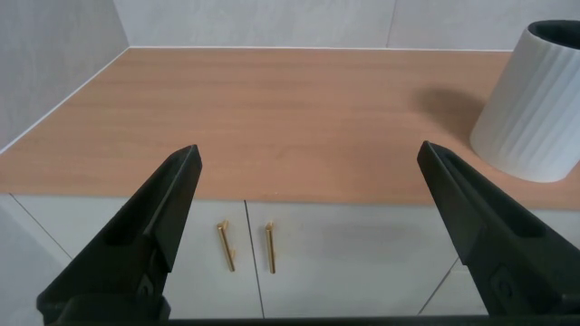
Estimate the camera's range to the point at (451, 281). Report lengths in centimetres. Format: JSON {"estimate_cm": 65.4}
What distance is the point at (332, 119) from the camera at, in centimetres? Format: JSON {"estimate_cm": 59.8}
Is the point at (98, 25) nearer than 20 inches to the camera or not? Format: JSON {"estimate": false}
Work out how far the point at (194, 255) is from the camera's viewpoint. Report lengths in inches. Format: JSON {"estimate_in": 23.1}
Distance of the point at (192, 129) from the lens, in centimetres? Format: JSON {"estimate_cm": 56.2}
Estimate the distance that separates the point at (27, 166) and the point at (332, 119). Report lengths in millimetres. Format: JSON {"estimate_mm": 544}
